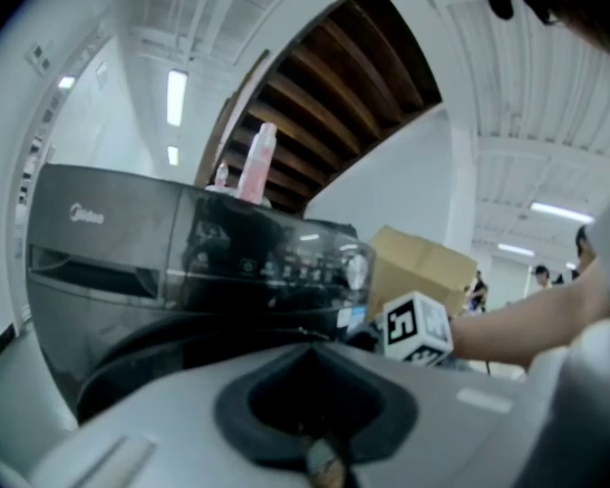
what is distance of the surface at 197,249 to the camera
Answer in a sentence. I'd estimate 0.16 m.
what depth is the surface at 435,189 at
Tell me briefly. Estimated at 1.21 m.
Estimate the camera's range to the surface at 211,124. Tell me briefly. Roughly 2.13 m.
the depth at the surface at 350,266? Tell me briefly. Roughly 0.28 m from the viewpoint.
